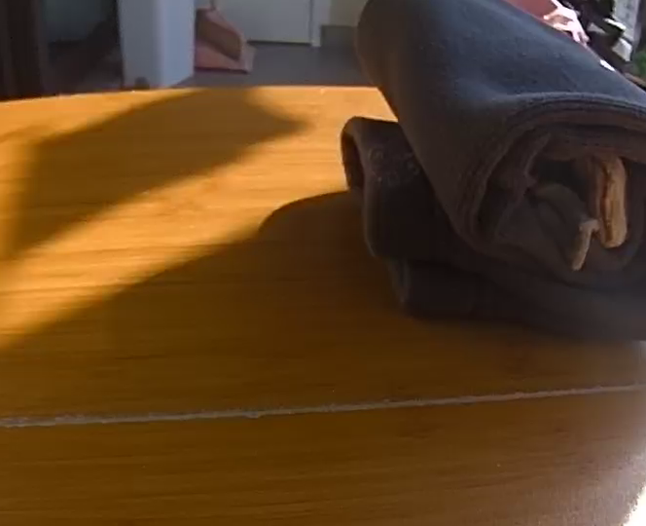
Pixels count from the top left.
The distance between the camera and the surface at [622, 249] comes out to 8 inches.
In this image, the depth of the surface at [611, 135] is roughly 7 inches.
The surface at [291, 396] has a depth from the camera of 8 inches.
